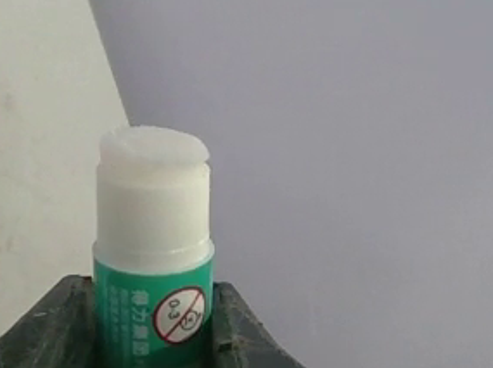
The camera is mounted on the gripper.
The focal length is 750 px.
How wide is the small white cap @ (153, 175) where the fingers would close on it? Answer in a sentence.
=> That'd be about 1.7 cm.
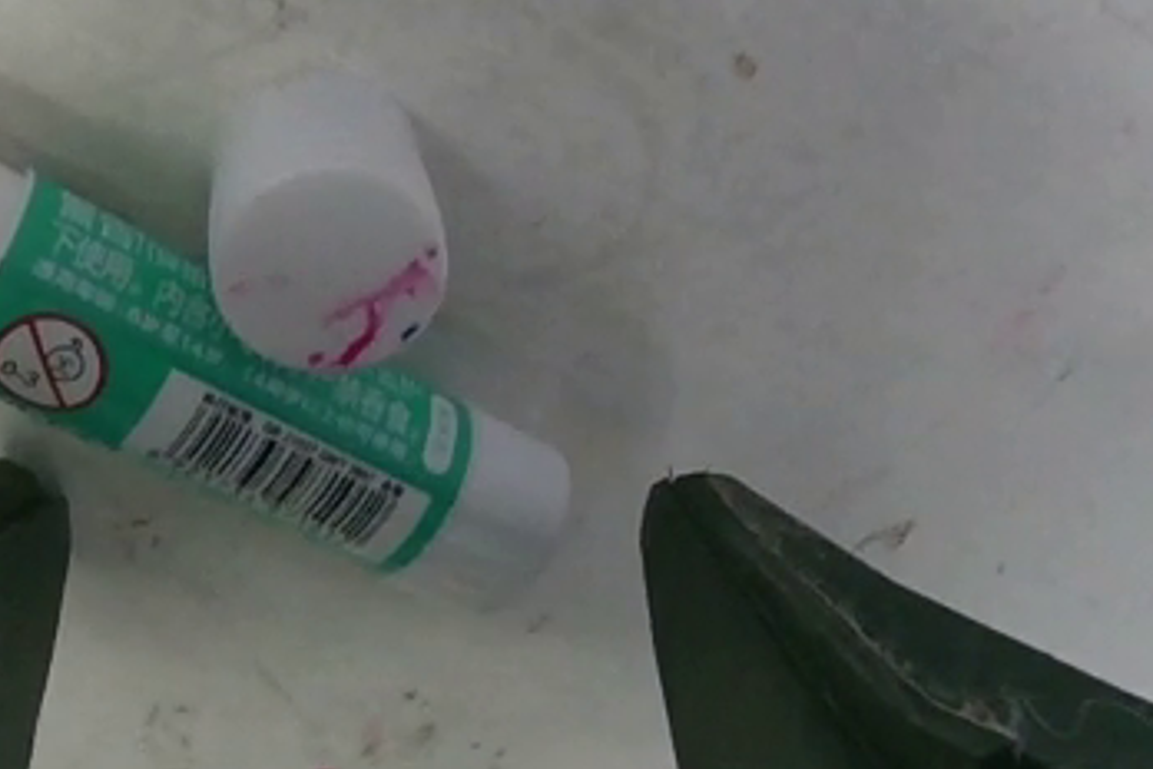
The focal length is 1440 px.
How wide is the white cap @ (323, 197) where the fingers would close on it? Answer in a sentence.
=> That'd be about 1.9 cm.
